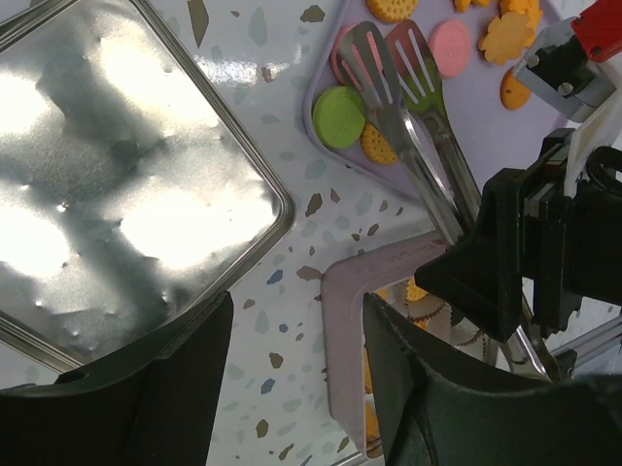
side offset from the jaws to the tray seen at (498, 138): Right: 7.6 in
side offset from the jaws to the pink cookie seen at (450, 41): Right: 4.7 in
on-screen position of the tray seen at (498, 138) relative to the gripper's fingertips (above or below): Above
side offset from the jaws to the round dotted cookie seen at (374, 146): Right: 2.1 in
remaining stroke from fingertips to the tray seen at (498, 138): 9.8 in
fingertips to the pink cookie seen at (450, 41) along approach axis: 9.6 in
